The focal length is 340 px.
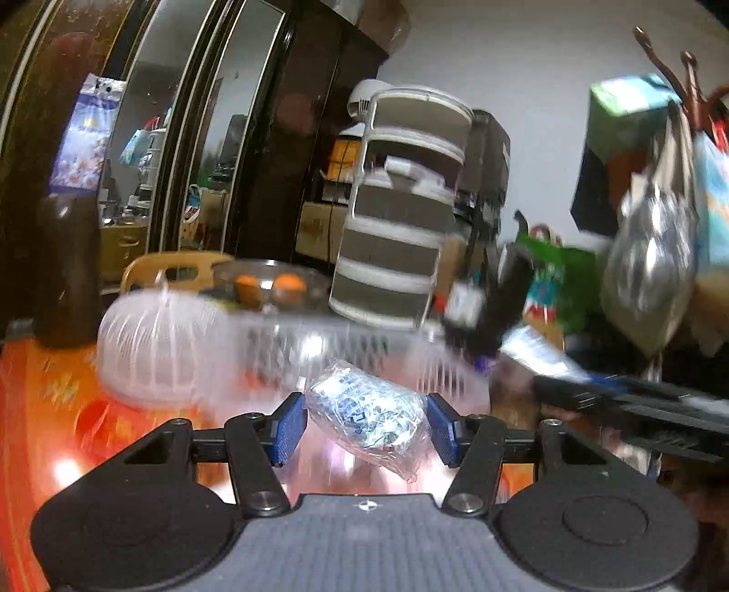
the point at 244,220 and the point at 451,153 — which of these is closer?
the point at 451,153

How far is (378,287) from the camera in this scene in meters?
0.713

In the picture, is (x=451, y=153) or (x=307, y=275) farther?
(x=307, y=275)

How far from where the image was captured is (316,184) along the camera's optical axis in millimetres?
1427

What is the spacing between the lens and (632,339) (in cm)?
60.3

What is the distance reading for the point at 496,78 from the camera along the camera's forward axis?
1190 millimetres

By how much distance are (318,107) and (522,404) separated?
1528 mm

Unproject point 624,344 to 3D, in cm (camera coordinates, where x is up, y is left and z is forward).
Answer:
(-6.6, -80.2, 81.5)

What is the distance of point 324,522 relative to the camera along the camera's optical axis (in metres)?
0.052

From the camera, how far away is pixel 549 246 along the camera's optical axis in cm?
103.7

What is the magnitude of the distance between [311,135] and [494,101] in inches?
33.68

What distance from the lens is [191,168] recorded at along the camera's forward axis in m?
0.979

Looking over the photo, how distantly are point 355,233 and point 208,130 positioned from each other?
2.394m

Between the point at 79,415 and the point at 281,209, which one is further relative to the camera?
the point at 281,209

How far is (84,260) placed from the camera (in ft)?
1.351

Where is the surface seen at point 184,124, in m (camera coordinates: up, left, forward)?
(0.672, 0.606, 0.880)

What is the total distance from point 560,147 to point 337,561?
155.8 centimetres
